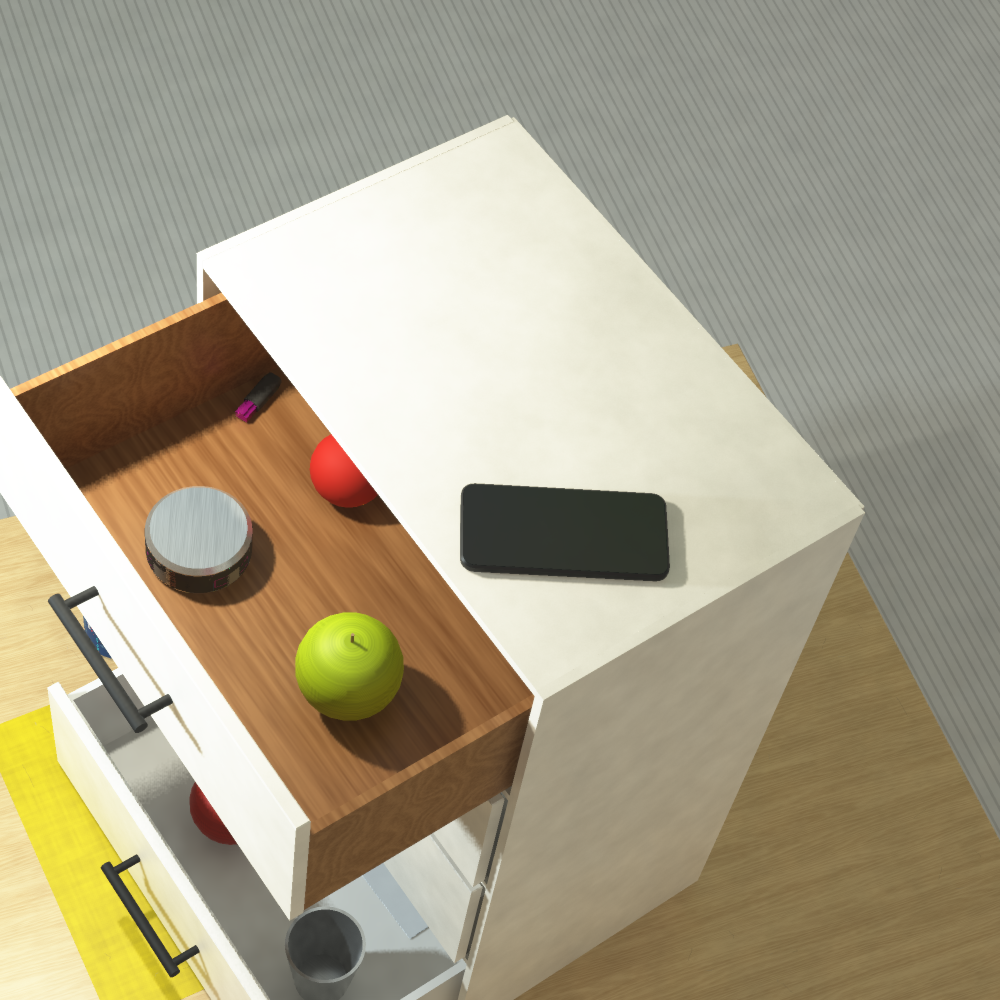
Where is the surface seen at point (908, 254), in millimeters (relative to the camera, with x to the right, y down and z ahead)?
(677, -407, 3541)

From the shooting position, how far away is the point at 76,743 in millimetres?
2037

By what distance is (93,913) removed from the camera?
2.089 meters

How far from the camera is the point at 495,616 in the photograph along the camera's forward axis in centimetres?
152.7

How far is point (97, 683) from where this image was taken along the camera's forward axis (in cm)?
207.5

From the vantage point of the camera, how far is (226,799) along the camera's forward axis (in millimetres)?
1556

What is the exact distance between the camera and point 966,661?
3.113 m

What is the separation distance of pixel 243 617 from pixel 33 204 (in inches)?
73.77

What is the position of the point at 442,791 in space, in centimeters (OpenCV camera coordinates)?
(-4.2, 21.2, 155.6)

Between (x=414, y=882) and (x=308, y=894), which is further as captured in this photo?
(x=414, y=882)

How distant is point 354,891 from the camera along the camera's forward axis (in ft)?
6.951

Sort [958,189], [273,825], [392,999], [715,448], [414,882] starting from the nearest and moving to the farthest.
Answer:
[273,825]
[715,448]
[414,882]
[392,999]
[958,189]

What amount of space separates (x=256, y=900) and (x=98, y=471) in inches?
21.65

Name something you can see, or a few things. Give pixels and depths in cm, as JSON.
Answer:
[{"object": "phone", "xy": [563, 532], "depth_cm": 156.3}, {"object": "plug", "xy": [258, 396], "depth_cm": 180.0}]

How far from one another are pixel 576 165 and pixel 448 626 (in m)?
1.982

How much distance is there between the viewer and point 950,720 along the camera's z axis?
10.021 feet

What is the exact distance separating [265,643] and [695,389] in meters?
0.392

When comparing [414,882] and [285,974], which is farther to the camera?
[285,974]
